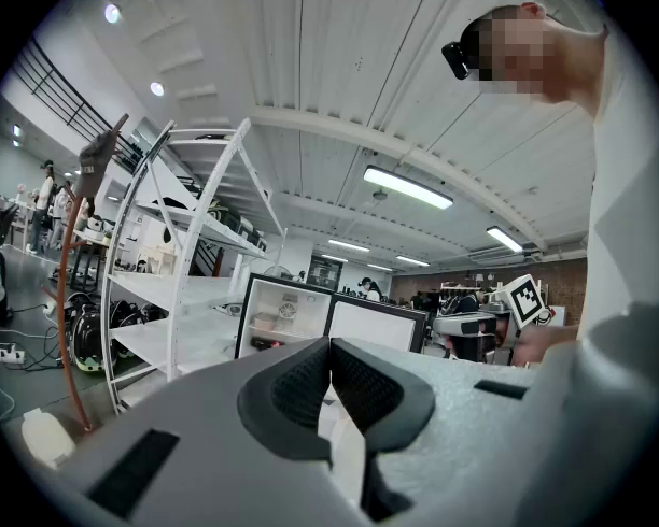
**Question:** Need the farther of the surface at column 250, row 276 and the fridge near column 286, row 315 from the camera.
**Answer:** fridge near column 286, row 315

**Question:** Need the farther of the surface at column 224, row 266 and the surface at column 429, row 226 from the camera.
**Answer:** surface at column 224, row 266

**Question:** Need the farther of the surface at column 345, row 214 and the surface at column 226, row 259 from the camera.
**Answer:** surface at column 226, row 259

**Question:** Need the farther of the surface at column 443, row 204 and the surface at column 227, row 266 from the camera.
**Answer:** surface at column 227, row 266

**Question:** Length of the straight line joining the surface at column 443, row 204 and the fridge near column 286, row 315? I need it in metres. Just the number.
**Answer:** 2.17

